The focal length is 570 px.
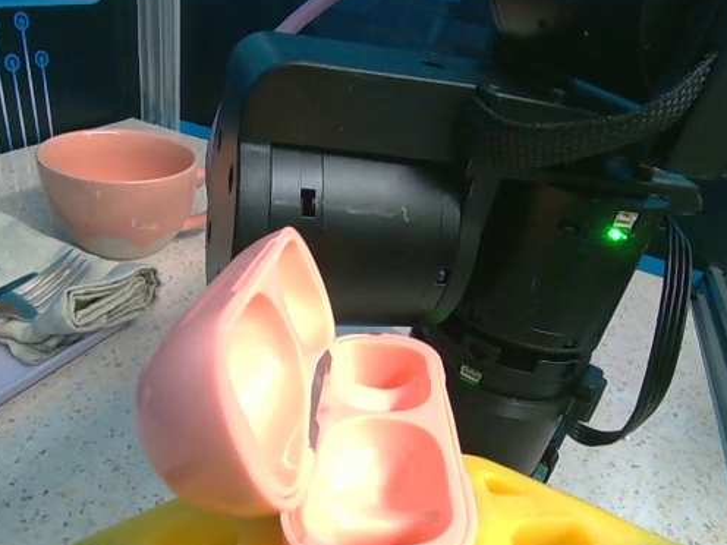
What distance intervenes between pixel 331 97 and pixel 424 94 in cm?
2.0

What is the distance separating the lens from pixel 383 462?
0.069 metres

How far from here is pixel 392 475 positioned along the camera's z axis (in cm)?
6.8

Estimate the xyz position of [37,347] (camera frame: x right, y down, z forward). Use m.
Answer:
(-0.196, 0.046, 0.341)

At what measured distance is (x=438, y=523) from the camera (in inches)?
2.38

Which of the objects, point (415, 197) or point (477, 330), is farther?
point (477, 330)

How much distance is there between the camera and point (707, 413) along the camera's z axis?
40.1 centimetres

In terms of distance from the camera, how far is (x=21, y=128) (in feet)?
2.042

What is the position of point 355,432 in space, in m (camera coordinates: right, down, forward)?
(-0.001, 0.020, 0.071)

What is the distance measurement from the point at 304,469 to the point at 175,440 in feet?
0.052

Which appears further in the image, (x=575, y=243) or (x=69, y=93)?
(x=69, y=93)

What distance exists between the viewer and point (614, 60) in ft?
0.421

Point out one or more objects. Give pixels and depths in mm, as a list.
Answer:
- pink charging case [367,482]: 66 mm

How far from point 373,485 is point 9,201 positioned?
1.821 ft

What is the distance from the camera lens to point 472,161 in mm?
131

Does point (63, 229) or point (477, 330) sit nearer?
point (477, 330)

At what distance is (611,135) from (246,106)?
0.074m

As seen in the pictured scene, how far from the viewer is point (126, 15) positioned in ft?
2.346
